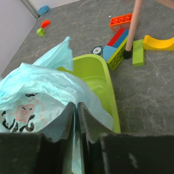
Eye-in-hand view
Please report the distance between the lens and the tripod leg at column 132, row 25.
33.6 cm
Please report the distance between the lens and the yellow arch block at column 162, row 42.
37.2 cm
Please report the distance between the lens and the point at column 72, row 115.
10.9 cm
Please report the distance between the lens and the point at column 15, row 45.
83.0 cm
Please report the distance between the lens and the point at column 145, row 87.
34.7 cm
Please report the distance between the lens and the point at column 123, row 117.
33.5 cm
